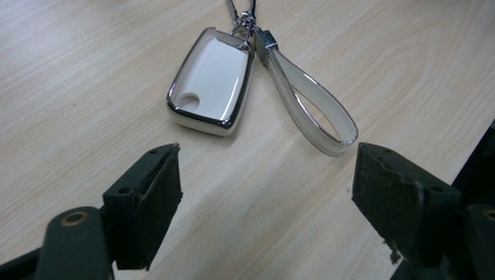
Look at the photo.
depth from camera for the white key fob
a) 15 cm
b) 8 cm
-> a
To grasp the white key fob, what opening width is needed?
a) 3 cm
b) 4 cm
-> b
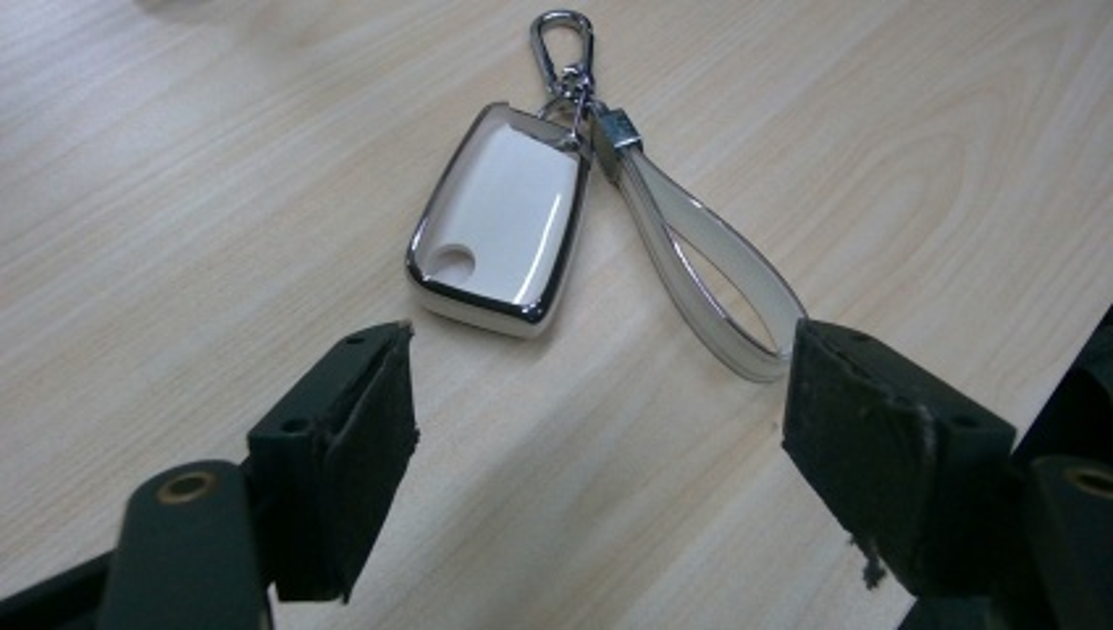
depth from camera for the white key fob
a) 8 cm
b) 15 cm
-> b
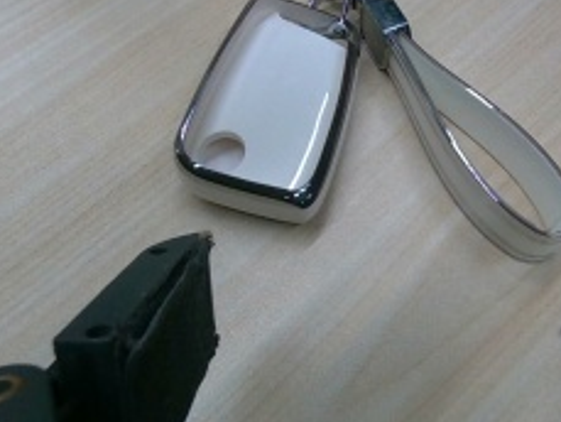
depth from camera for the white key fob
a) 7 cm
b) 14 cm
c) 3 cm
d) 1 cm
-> b
